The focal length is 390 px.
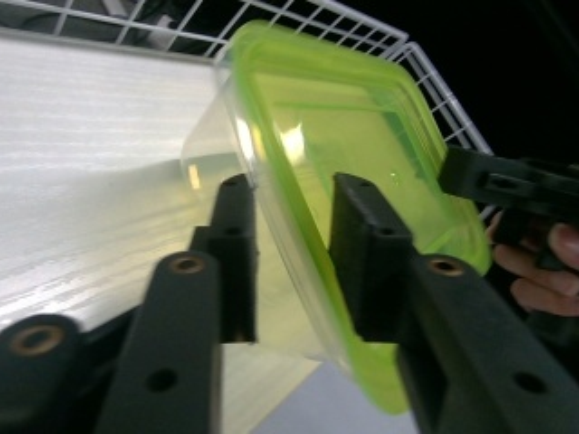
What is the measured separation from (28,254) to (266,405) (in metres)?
0.23

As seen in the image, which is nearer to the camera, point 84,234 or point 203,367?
point 203,367

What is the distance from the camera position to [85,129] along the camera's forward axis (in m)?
0.32

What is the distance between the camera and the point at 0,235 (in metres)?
0.25

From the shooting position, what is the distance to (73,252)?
27.3 centimetres

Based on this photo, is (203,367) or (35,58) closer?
(203,367)

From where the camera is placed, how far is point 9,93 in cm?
29.2

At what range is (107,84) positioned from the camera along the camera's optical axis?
35.5 centimetres

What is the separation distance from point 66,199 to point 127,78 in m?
0.15

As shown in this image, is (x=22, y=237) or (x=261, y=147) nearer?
(x=261, y=147)

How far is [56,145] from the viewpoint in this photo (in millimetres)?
302

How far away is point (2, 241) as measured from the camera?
0.25 metres

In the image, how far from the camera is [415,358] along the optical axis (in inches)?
2.97

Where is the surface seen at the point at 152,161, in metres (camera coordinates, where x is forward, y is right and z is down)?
(0.355, -0.127, -0.051)

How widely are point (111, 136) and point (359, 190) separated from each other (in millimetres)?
303

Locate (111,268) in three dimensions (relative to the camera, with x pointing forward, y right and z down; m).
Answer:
(0.284, -0.133, 0.038)

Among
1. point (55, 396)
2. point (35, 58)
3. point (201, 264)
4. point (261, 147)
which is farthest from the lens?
point (35, 58)

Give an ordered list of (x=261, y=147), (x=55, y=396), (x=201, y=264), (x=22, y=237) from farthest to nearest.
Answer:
(x=22, y=237) → (x=261, y=147) → (x=201, y=264) → (x=55, y=396)

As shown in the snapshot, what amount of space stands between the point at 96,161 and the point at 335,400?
0.33m

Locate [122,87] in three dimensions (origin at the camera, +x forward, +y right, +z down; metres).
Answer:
(0.364, -0.160, -0.124)

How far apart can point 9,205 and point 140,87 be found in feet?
0.58

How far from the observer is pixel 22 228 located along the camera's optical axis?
25.7cm

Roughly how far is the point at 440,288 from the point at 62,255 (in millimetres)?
274
